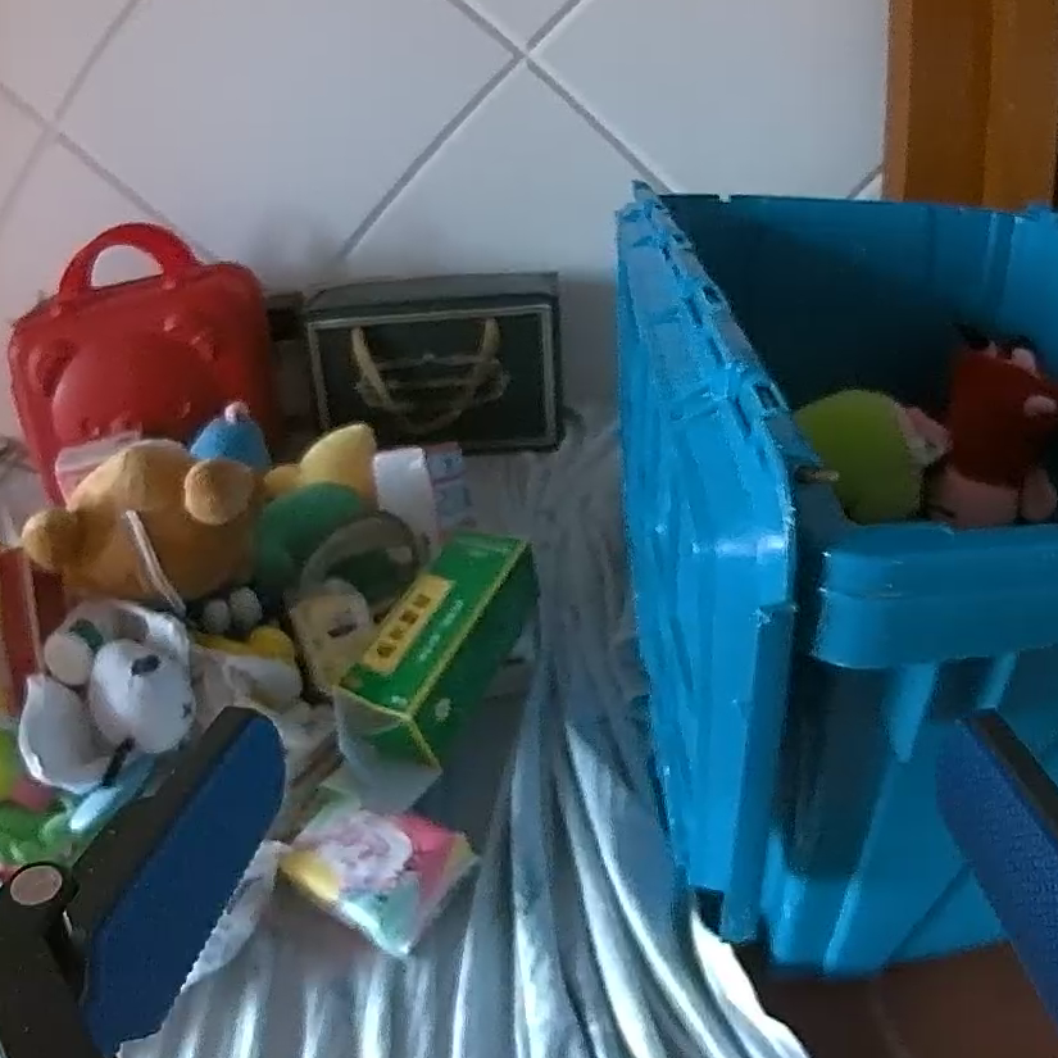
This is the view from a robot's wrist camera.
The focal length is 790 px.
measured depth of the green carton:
401 millimeters
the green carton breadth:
71 millimeters
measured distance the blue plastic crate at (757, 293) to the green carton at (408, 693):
460 millimeters
